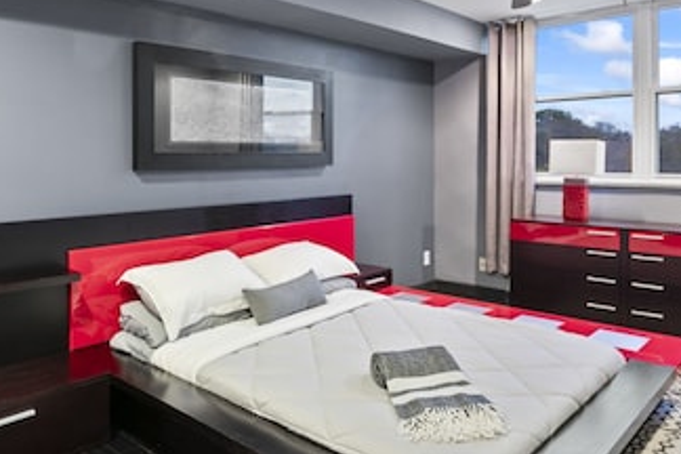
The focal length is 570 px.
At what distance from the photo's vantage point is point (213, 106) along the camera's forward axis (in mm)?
3572

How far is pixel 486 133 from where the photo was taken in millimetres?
5265

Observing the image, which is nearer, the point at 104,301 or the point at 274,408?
the point at 274,408

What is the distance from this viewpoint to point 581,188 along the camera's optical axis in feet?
15.1

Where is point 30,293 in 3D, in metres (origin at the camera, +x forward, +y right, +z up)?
(2.84, -1.53, -0.31)

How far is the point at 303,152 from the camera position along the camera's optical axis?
4243mm

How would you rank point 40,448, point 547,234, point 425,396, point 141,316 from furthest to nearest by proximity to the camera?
point 547,234 → point 141,316 → point 40,448 → point 425,396

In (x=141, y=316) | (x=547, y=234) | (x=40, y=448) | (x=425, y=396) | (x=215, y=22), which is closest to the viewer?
(x=425, y=396)

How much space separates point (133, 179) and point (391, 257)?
2654mm

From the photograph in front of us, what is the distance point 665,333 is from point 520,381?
7.51 feet

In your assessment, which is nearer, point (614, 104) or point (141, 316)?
point (141, 316)

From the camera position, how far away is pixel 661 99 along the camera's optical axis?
449 cm

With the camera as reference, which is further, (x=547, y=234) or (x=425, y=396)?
(x=547, y=234)

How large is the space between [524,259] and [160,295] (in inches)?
116

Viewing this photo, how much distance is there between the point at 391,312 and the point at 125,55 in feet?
6.87

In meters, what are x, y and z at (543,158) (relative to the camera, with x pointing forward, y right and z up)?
(5.14, 1.81, 0.63)

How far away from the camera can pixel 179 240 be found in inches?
136

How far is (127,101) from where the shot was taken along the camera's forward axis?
320 cm

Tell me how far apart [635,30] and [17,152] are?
4.48 metres

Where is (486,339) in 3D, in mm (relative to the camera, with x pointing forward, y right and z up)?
(2894, 710, -532)

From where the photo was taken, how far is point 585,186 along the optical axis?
4.62 m

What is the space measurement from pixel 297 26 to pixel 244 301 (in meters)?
2.00

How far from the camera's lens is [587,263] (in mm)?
4391
